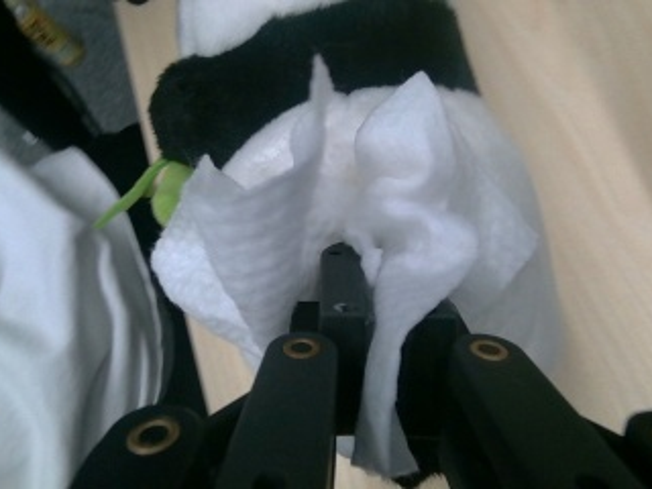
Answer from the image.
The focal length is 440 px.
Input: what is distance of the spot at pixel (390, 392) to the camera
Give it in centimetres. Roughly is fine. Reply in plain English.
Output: Its depth is about 8 cm.
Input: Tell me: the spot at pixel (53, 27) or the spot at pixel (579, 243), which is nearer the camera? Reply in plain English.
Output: the spot at pixel (579, 243)
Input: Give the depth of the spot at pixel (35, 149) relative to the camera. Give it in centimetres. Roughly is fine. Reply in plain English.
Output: Maybe 107 cm.
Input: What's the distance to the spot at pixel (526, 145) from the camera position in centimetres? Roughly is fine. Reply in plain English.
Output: Approximately 23 cm.
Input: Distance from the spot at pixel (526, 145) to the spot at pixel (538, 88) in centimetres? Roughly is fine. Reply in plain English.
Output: I'd say 3 cm.
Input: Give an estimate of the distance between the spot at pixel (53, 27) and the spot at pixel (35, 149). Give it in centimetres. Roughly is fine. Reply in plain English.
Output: ~29 cm
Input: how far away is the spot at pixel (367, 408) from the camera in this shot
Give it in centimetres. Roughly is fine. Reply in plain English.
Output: Estimated at 8 cm.
